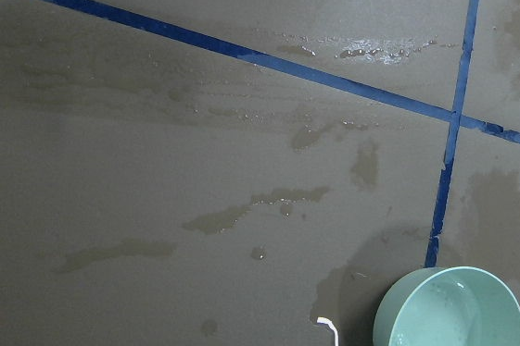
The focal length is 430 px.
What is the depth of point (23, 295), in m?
0.269
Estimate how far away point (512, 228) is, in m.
0.383
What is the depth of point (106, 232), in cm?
28.5
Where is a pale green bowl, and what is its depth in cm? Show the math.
Location: (454, 306)
Edges: (380, 306), (518, 306)
Size in pixels = 518 − 380 = 138 px
Real size ≈ 10.5 cm
Distance from the camera = focal length × real size / size in pixels = 430 × 10.5 / 138 = 32.7 cm
